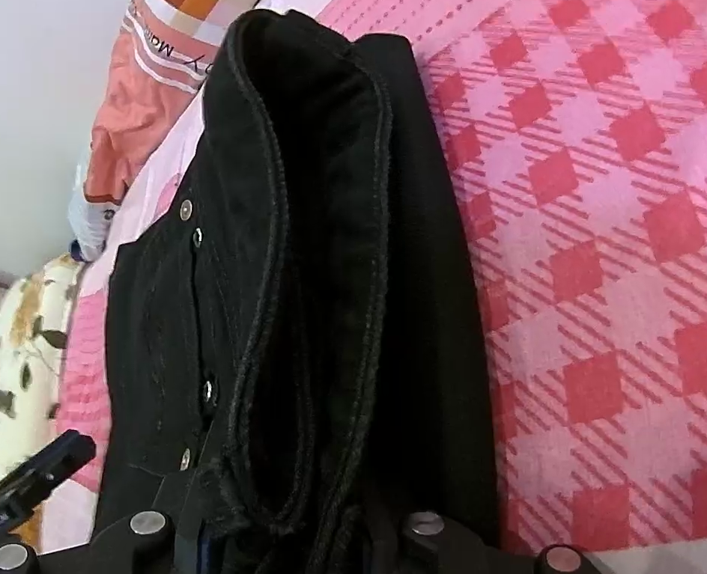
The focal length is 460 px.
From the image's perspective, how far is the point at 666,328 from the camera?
0.080m

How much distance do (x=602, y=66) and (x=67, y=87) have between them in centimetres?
79.9

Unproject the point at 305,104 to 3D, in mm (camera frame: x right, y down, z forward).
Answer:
(-13, -55, 131)

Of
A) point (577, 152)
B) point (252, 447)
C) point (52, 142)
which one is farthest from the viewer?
point (52, 142)

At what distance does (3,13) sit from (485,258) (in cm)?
77.7

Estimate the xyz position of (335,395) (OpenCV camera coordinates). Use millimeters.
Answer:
(-4, 23, 97)

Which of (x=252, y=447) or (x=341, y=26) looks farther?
(x=341, y=26)

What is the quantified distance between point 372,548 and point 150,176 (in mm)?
567

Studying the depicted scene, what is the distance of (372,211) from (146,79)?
498 millimetres

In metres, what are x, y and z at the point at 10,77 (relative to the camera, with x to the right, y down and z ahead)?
(-0.566, -0.378, 0.567)

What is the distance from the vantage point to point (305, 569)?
81mm

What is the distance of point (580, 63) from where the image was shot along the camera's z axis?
0.365 feet

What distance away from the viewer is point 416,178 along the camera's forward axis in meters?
0.129

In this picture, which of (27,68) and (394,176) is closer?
(394,176)

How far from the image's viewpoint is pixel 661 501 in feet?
0.226

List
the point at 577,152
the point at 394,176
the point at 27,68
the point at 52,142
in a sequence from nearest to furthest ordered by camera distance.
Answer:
the point at 577,152 < the point at 394,176 < the point at 27,68 < the point at 52,142

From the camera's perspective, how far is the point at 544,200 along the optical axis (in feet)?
0.369

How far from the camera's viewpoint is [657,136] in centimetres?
9.0

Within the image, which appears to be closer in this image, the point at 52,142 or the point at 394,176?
the point at 394,176

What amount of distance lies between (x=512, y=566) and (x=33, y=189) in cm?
107.4

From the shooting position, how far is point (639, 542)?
0.069 metres

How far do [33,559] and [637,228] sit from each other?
14.0cm

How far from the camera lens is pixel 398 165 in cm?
13.1
